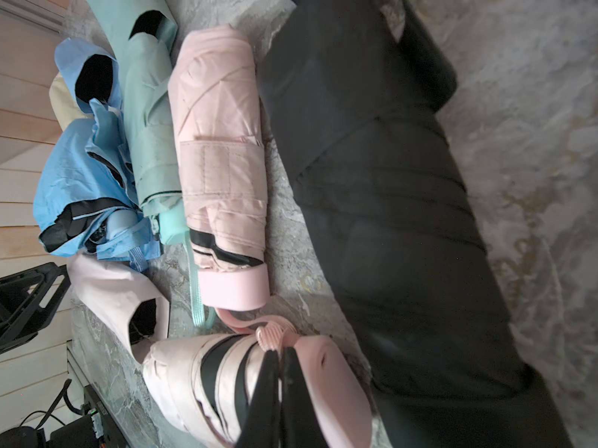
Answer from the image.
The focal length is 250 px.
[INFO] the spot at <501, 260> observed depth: 9.6 cm
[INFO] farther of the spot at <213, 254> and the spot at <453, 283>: the spot at <213, 254>
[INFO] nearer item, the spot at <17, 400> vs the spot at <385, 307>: the spot at <385, 307>
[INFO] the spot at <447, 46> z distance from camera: 10.2 cm
